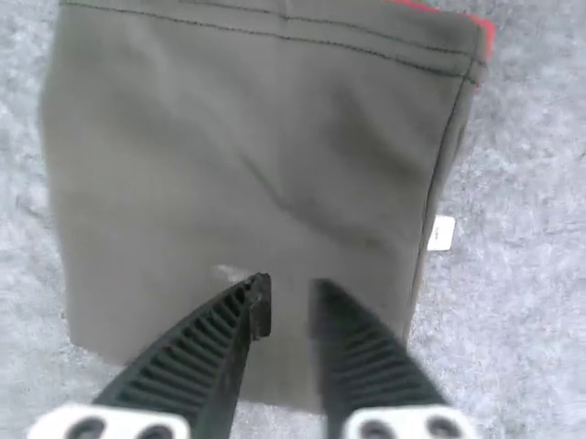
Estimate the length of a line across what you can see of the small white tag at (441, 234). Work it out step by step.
Real span ≈ 1.9 cm
Opposite edges: (438, 251), (445, 216)
Apparent span = √((445 − 438)² + (251 − 216)²) = 36 px
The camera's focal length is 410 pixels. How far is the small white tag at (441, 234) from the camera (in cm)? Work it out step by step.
Depth = focal length × real span / apparent span = 410 × 1.9 / 36 = 21.6 cm
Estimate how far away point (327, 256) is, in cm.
18.4
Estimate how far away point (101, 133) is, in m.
0.17
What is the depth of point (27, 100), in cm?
18.3
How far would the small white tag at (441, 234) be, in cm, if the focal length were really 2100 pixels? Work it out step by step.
Depth = focal length × real span / apparent span = 2100 × 1.9 / 36 = 110.8 cm
